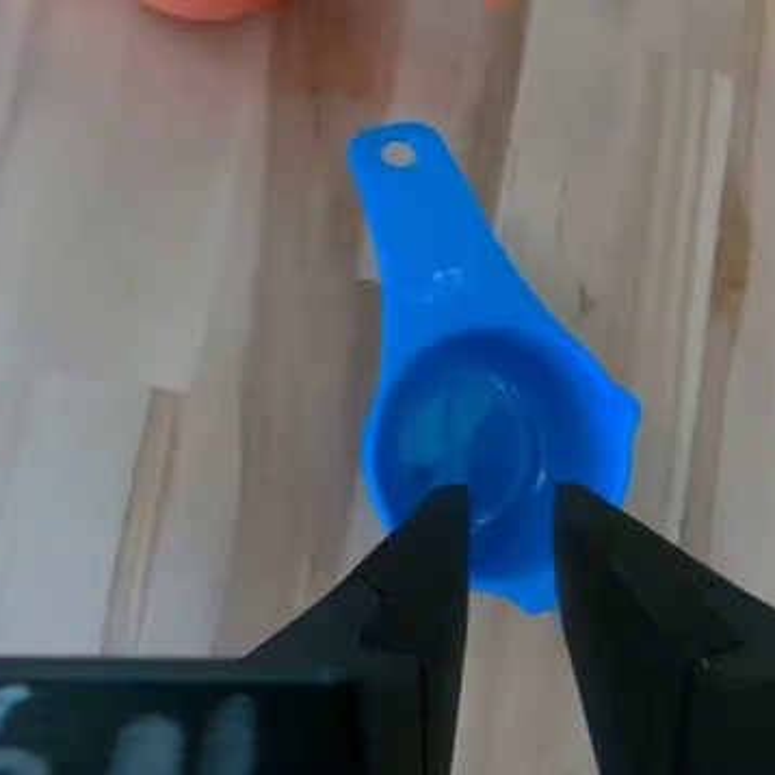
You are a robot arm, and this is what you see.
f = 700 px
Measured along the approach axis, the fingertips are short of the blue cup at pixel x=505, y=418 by 11.4cm.
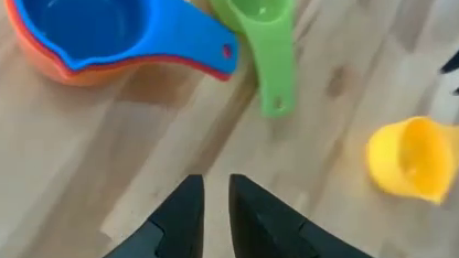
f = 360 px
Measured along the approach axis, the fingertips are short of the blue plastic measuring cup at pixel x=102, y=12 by 15.3cm.
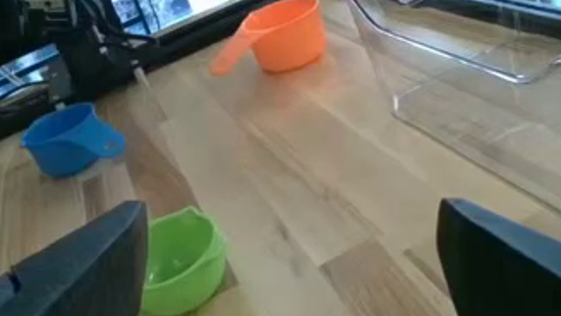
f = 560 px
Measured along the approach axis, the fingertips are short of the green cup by 21.4cm.
